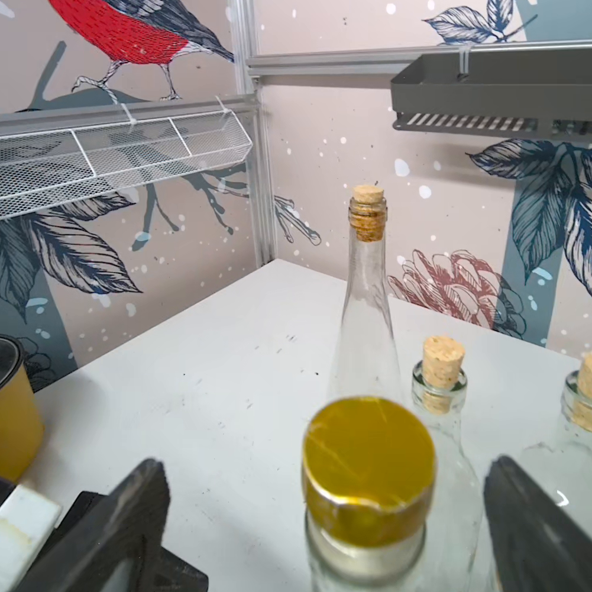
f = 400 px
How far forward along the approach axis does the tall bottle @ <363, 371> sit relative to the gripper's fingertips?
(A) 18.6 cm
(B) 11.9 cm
A
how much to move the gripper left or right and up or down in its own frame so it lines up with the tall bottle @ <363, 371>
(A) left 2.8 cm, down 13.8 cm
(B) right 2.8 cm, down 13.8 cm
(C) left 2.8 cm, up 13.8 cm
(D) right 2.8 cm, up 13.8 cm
B
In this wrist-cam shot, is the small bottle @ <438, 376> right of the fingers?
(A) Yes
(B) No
A
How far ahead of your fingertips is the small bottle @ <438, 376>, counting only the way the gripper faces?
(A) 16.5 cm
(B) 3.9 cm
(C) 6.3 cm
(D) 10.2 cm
D
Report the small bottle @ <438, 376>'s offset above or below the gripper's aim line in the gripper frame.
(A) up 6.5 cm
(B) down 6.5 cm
B
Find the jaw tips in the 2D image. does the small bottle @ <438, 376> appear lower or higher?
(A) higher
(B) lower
A
